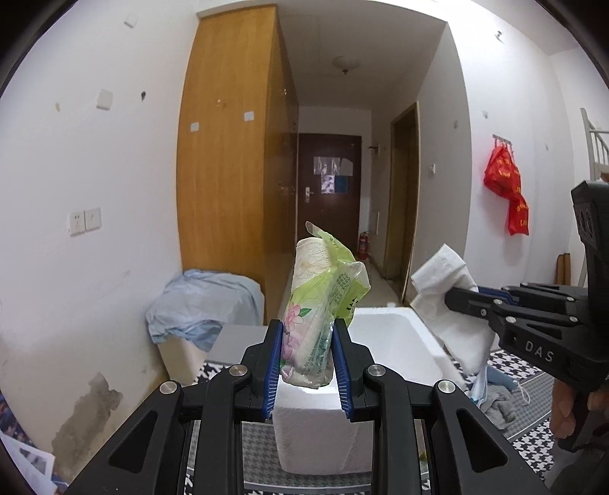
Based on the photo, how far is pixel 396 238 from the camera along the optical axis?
2.781 meters

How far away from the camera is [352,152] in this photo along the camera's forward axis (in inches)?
137.73

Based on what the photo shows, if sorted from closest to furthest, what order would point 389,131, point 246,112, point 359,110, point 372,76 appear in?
point 246,112 → point 372,76 → point 389,131 → point 359,110

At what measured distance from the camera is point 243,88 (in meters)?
1.093

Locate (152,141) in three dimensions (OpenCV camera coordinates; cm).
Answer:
(-84.4, -67.6, 95.0)

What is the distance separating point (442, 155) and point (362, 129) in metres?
2.420

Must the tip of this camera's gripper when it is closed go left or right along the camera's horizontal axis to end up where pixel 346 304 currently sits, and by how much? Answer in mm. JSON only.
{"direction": "right", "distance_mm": 22}

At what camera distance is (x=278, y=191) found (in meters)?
1.918

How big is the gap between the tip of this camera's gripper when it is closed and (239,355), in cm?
37.5

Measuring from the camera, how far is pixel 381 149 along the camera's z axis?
2936 mm

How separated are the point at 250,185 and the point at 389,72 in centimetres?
218.4

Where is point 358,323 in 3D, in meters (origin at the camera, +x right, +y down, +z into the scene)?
(0.072, 0.082, 0.313)

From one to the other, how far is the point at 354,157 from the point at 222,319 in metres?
3.434

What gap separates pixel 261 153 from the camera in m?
1.226

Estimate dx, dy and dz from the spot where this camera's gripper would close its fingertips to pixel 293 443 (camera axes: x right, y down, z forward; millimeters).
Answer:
(-12, 131, 41)

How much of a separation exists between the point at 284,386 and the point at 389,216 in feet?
9.354

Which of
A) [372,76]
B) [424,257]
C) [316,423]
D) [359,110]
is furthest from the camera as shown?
[359,110]

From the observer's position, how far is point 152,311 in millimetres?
1016

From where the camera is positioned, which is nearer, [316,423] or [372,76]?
[316,423]

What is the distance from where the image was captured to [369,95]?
264.4 cm

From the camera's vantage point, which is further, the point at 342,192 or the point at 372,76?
the point at 342,192

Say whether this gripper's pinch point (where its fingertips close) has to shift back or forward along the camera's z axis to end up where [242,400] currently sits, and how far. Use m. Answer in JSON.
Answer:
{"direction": "back", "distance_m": 0.063}

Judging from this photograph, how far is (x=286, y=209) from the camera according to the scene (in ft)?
8.252

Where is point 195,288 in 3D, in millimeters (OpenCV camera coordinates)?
(-660, 139, 1279)

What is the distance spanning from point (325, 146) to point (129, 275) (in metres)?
3.467

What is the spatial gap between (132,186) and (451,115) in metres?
2.035

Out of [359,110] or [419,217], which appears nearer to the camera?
[419,217]
